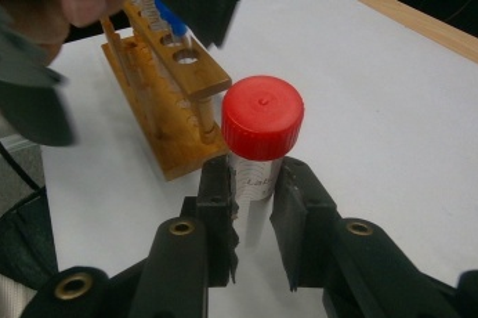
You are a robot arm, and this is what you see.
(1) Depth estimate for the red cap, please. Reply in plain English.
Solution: Maybe 6 cm.
